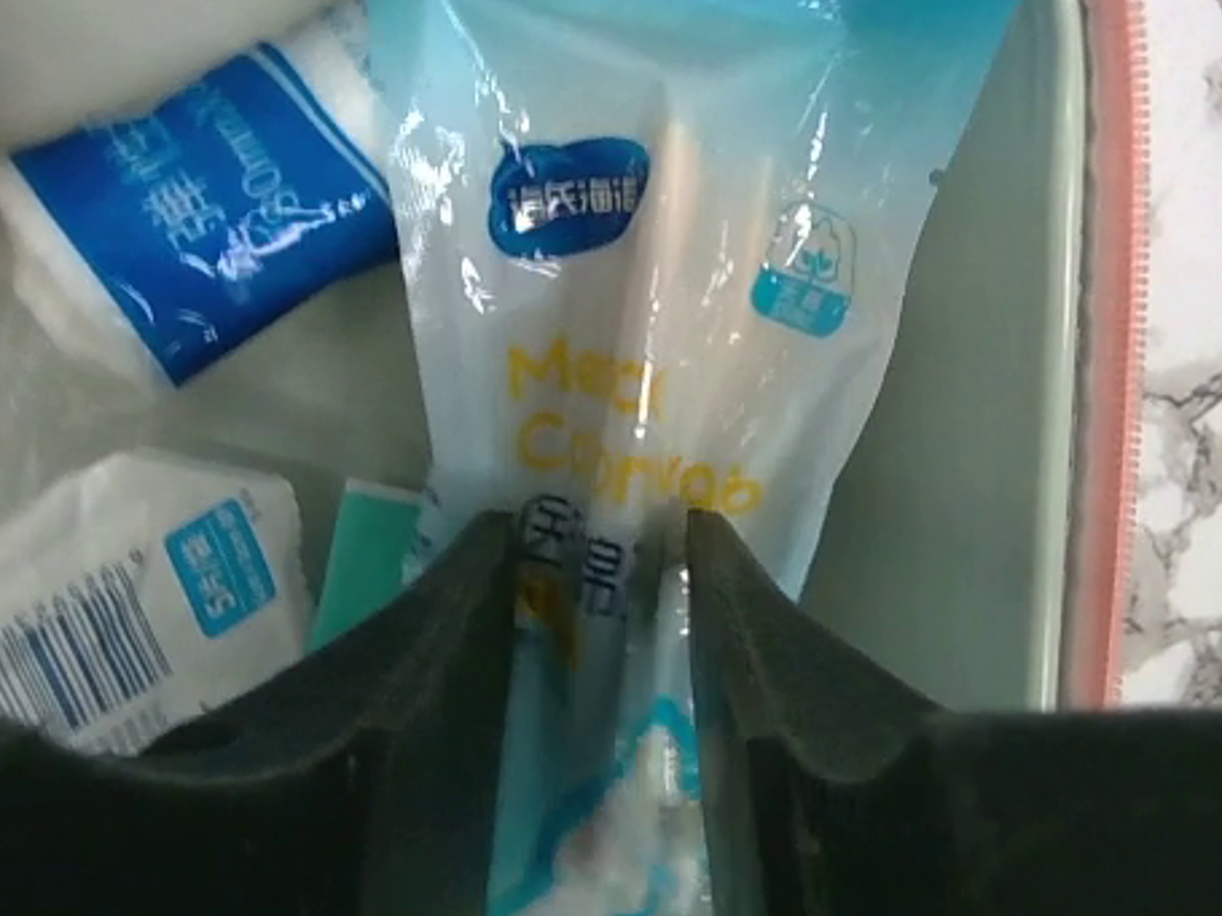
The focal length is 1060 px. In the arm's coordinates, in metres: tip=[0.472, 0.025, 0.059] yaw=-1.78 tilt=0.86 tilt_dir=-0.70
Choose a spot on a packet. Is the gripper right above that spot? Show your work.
Packet: pixel (680, 98)
Where the gripper would land: (600, 537)
Offset right in the picture ≈ 0.003 m
Offset up in the picture ≈ 0.058 m
Picture right, in the arm's axes = (cos(yaw), sin(yaw)) = (cos(-1.78), sin(-1.78)) = (-0.208, -0.978)
Picture up, in the arm's axes = (-sin(yaw), cos(yaw)) = (0.978, -0.208)
Move = offset right × picture right + offset up × picture up = 0.003 × (-0.208, -0.978) + 0.058 × (0.978, -0.208) = (0.056, -0.015) m
Target = tip + move = (0.472, 0.025) + (0.056, -0.015) = (0.528, 0.010) m
Length of the move = √(0.056² + (-0.015)²) = 0.058 m
Lined up (within 0.02 m)? 0.058 ≥ 0.02, so no
